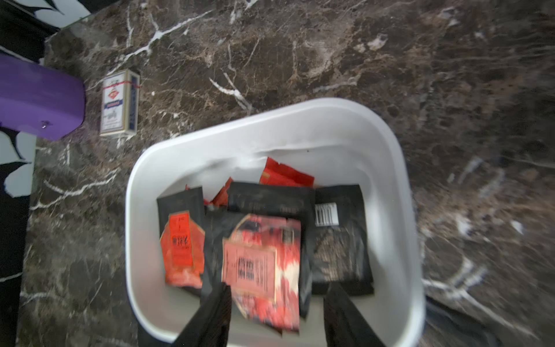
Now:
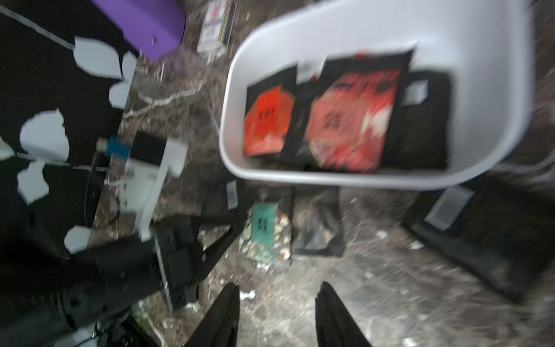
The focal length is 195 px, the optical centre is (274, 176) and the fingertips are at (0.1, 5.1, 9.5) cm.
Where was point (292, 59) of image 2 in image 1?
[201, 161]
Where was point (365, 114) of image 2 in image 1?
[276, 266]
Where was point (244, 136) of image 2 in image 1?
[163, 260]
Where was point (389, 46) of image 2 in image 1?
[300, 147]
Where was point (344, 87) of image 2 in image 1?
[250, 230]
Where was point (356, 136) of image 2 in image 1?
[272, 290]
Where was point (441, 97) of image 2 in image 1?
[356, 215]
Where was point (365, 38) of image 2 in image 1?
[274, 142]
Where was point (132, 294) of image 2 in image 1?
out of view
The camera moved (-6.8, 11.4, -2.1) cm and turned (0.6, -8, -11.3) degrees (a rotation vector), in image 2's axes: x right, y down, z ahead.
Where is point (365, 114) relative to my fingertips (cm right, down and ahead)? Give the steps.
Same point in image 1: (276, 266)
Lens distortion: small
With the camera's turn undone = (276, 266) rotated by (-0.6, 8, 11.3) degrees = (285, 270)
Disparity in y = 270 - 114 = 156 px
Pixels from centre = 270 - 176 = 94 px
Depth = (focal length * move down - pixels from centre * move ahead) / disparity = (195 * 11.4 - 94 * (-2.1)) / 156 = (2223 - (-197.4)) / 156 = 2420.4 / 156 = 15.5 cm
Right of the camera ~ 7.3 cm
Down from the camera ~ -4.6 cm
Offset = (right, down, depth) - fingertips = (7.3, -4.6, 15.5) - (0.1, 5.1, 9.5) = (7.2, -9.7, 6.0) cm
Would closing now pinch that exact spot? no
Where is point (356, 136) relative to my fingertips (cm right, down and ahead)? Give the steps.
Same point in image 1: (272, 290)
Lens distortion: small
With the camera's turn undone = (272, 290) rotated by (-0.6, 8, 11.3) degrees = (276, 293)
Disparity in y = 293 - 136 = 157 px
Pixels from centre = 293 - 176 = 117 px
Depth = (focal length * move down - pixels from centre * move ahead) / disparity = (195 * 11.4 - 117 * (-2.1)) / 157 = (2223 - (-245.7)) / 157 = 2468.7 / 157 = 15.7 cm
Right of the camera ~ 6.7 cm
Down from the camera ~ -3.1 cm
Offset = (right, down, depth) - fingertips = (6.7, -3.1, 15.7) - (0.1, 5.1, 9.5) = (6.6, -8.2, 6.2) cm
Would closing now pinch that exact spot? no
